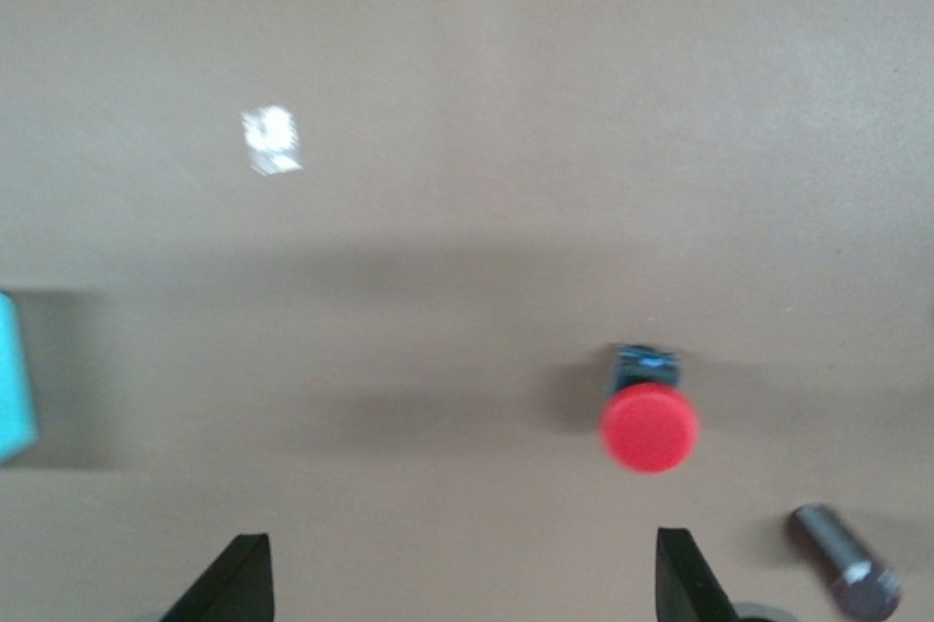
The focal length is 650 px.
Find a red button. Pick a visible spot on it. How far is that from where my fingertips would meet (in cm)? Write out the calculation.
Where the fingertips would meet: pixel (467, 546), depth ≈ 16.4 cm
Red button: pixel (649, 423), depth ≈ 26.4 cm
Ahead = object depth - fingertip depth = 26.4 - 16.4 = 10.0 cm
Right of the fingertips ≈ 6.8 cm
Down from the fingertips ≈ -1.2 cm
Total distance = √(ahead² + right² + down²) = √(10.0² + 6.8² + (-1.2)²) = 12.2 cm
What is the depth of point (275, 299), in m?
0.356
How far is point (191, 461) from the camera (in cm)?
38.2
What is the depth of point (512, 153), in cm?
32.4
